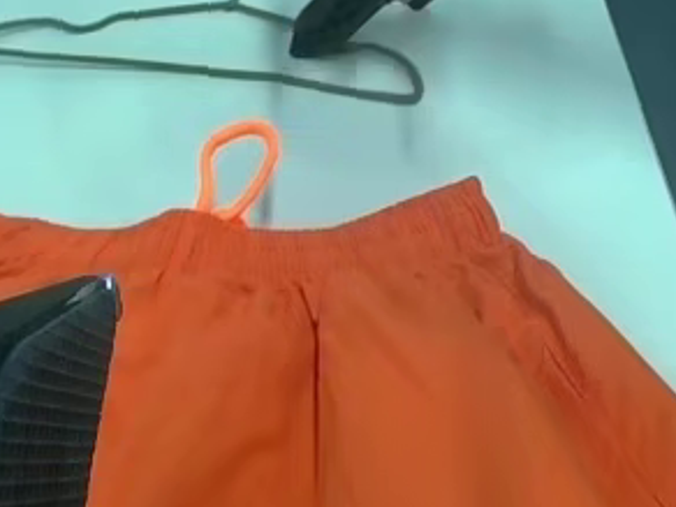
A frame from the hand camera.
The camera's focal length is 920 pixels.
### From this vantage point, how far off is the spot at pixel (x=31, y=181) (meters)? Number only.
0.431

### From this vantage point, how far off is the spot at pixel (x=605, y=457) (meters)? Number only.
0.261

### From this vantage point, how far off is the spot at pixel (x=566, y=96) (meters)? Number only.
0.434

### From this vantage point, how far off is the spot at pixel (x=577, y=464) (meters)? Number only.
0.259

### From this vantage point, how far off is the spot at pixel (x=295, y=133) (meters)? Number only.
0.439

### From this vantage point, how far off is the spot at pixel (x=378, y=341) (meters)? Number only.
0.295

